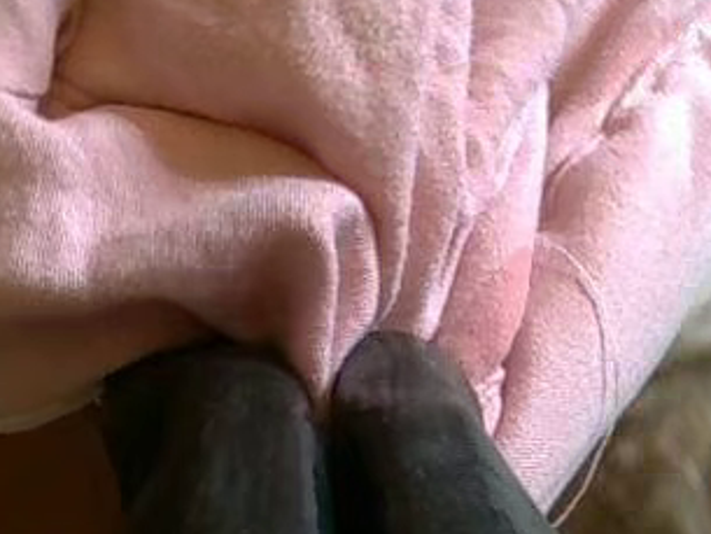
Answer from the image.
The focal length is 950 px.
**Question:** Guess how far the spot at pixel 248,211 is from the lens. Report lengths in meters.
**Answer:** 0.079 meters.

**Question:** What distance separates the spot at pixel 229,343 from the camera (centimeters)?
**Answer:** 7.9 centimeters.

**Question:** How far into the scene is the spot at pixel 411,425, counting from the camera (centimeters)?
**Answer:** 7.2 centimeters.

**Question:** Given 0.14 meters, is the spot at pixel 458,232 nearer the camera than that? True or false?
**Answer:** True.

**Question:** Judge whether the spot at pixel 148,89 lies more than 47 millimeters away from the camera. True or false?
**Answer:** True.

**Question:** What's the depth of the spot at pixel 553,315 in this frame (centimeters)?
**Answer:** 12.9 centimeters.

